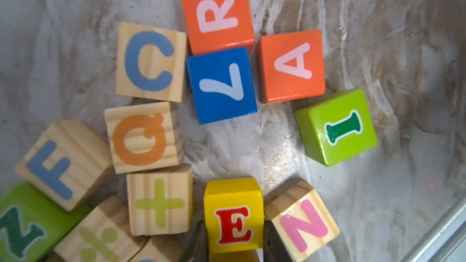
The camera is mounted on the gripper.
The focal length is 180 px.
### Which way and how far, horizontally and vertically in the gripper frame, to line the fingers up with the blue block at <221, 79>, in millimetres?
left: 8 millimetres and up: 71 millimetres

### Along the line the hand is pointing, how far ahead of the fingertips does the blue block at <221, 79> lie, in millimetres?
approximately 21 millimetres

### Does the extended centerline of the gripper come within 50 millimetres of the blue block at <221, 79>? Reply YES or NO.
NO

